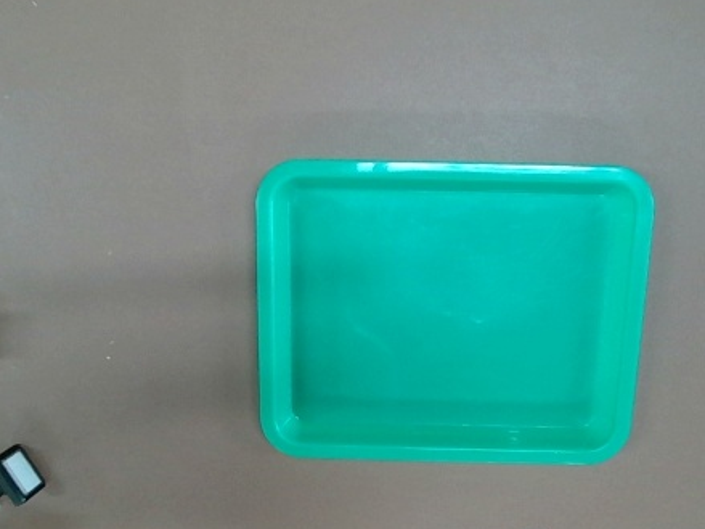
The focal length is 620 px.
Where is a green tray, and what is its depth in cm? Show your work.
Location: (453, 317)
Edge pixels: (256, 307), (643, 317)
Span in pixels = √((643 − 256)² + (317 − 307)²) = 387 px
Actual span ≈ 33.5 cm
Distance from the camera = focal length × actual span ÷ span in pixels = 620 × 33.5 ÷ 387 = 53.7 cm
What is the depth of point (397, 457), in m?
0.563
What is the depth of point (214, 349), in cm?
57.6
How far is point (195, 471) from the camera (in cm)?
60.1
